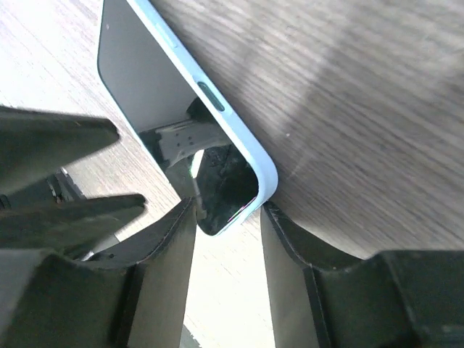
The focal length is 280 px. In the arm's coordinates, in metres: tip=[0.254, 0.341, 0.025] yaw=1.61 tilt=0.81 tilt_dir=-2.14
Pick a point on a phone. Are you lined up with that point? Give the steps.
Phone: at (210, 156)
Where the gripper would land, going straight down: (228, 207)
Offset right in the image ≈ -0.013 m
Offset up in the image ≈ 0.026 m
Image right, in the arm's axes = (cos(yaw), sin(yaw)) = (cos(1.61), sin(1.61)) = (-0.039, 0.999)
Image up, in the arm's axes = (-sin(yaw), cos(yaw)) = (-0.999, -0.039)
Move = offset right × image right + offset up × image up = -0.013 × (-0.039, 0.999) + 0.026 × (-0.999, -0.039) = (-0.025, -0.014) m
New position = tip + move = (0.254, 0.341) + (-0.025, -0.014) = (0.229, 0.327) m
Length of the move = √((-0.025)² + (-0.014)²) = 0.029 m
Lined up (within 0.02 m)? 0.029 ≥ 0.02, so no
